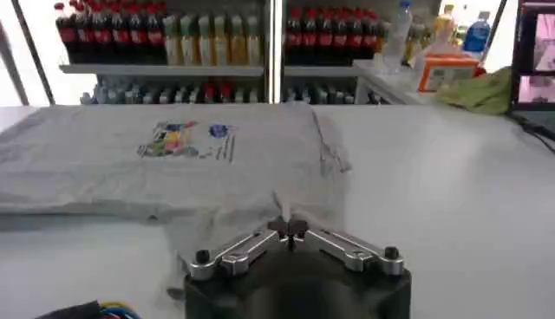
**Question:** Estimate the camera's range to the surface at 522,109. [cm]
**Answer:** 63.6 cm

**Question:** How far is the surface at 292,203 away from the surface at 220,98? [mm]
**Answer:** 1148 mm

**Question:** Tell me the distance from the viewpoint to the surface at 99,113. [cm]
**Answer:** 57.2 cm

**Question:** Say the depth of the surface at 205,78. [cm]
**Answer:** 150.2 cm

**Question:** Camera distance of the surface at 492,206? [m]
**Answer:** 0.352 m

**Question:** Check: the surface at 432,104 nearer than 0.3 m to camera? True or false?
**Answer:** false

